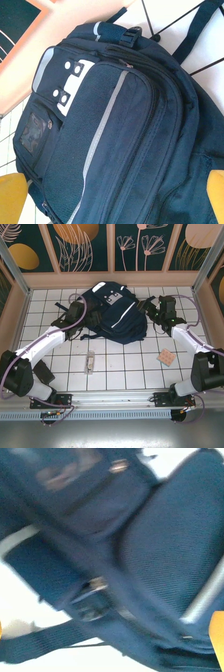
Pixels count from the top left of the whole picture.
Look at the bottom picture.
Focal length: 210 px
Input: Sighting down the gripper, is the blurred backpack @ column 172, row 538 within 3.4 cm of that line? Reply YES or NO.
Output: NO.
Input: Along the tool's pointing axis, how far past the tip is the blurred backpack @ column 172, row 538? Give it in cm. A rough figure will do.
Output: 15 cm.
